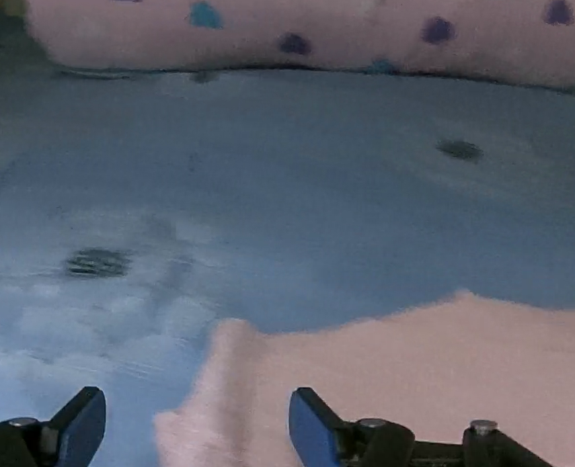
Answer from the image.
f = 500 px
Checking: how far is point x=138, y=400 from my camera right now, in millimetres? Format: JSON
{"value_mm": 222}
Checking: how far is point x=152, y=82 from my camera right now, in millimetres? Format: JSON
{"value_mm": 641}
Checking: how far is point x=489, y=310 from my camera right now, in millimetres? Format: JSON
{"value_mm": 257}
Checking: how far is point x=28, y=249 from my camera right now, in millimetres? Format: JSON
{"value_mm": 325}
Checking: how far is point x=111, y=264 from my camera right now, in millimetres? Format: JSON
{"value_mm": 311}
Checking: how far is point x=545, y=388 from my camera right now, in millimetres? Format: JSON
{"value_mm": 223}
